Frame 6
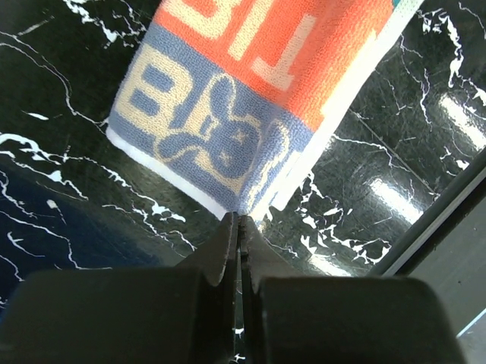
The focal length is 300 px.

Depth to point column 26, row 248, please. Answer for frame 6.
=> 209 millimeters
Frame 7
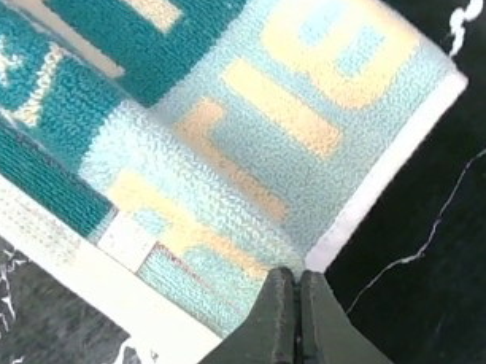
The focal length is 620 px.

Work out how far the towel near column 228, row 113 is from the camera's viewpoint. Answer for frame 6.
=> 171 millimeters
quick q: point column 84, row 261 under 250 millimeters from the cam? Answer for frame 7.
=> Yes
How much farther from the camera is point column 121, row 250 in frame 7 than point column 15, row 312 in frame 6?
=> 163 millimeters
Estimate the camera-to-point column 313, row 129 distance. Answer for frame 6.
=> 149 millimeters
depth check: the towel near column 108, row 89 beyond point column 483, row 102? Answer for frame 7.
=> No
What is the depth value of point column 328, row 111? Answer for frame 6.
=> 148 millimeters
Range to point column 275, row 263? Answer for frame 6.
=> 86 millimeters
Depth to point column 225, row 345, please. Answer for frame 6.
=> 73 millimeters
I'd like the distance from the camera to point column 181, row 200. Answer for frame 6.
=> 218 millimeters
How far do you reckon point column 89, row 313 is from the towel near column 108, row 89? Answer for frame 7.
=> 88 millimeters
